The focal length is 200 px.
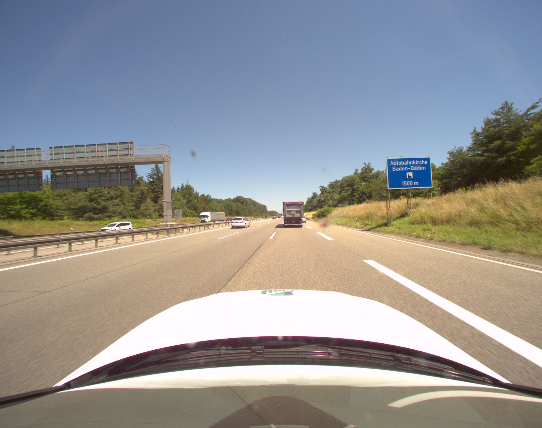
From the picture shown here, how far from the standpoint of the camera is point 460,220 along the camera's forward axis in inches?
459

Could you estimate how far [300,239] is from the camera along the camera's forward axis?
42.1ft

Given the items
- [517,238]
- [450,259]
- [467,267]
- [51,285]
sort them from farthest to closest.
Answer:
[517,238]
[450,259]
[467,267]
[51,285]

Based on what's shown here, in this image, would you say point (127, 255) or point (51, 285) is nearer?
point (51, 285)

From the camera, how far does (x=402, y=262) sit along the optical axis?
6.33 m

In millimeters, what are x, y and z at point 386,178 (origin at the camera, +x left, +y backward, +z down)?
(-9900, -17916, -2945)

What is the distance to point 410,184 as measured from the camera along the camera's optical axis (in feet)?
57.9

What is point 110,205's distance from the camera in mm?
47131

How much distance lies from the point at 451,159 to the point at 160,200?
8381cm

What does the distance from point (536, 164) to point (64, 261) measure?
3139 cm

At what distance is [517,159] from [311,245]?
3357 centimetres

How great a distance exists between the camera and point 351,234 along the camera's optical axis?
15.8 metres

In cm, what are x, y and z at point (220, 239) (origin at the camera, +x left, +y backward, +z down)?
(378, -1406, 185)

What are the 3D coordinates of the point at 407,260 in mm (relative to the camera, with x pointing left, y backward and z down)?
(-4353, -6641, 1528)

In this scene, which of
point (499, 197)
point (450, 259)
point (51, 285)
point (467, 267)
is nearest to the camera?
point (51, 285)

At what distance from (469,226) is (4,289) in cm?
1782

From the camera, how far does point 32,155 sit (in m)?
21.9

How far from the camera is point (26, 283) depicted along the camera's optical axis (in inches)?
197

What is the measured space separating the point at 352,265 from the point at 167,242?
11249 mm

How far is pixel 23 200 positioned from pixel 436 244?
2347 inches

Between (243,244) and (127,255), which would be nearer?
(127,255)

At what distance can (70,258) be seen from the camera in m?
8.12

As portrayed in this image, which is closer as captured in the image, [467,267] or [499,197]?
[467,267]
